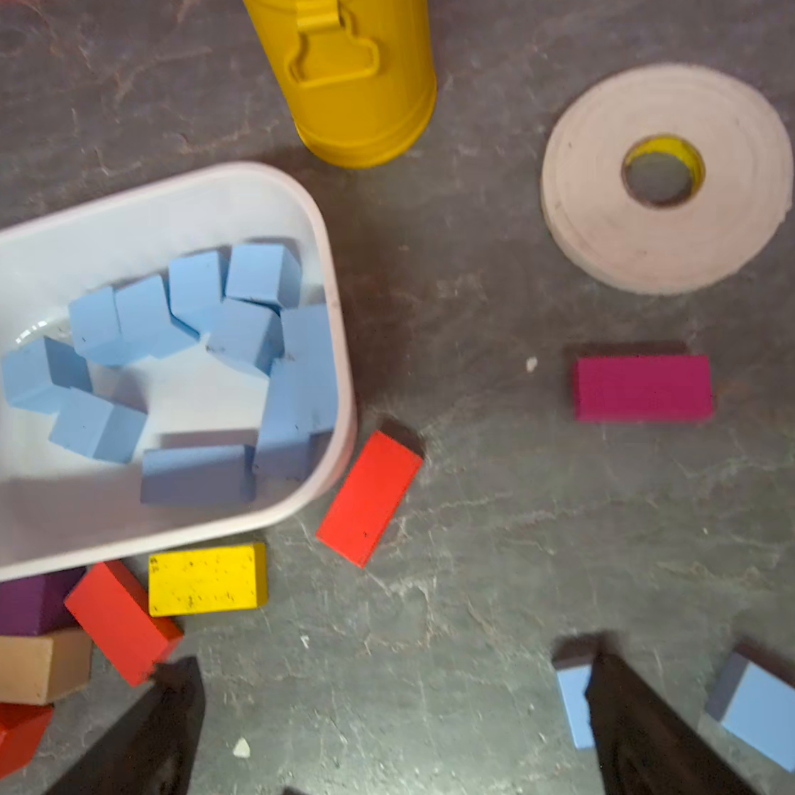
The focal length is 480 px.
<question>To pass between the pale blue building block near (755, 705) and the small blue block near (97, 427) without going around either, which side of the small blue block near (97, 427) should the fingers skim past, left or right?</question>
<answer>right</answer>
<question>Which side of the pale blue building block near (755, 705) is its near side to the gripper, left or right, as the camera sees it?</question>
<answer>left</answer>
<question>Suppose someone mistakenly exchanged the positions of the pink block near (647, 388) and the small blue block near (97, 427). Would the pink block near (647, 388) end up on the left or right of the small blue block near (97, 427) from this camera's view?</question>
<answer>left</answer>
